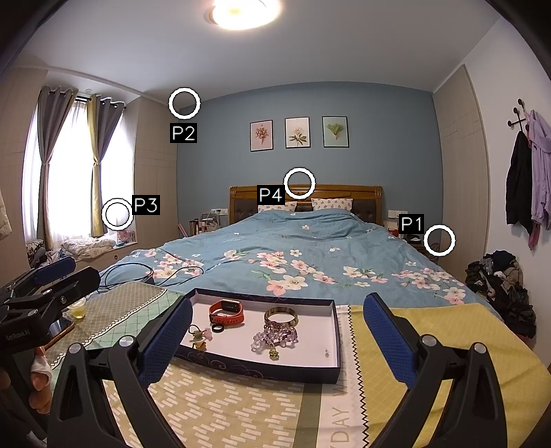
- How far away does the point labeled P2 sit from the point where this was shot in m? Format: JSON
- {"value_m": 2.47}
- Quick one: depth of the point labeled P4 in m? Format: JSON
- {"value_m": 2.43}
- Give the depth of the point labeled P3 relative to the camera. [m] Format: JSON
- {"value_m": 2.22}
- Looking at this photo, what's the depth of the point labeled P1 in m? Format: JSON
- {"value_m": 2.08}
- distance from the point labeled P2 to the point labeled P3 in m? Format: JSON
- {"value_m": 1.86}
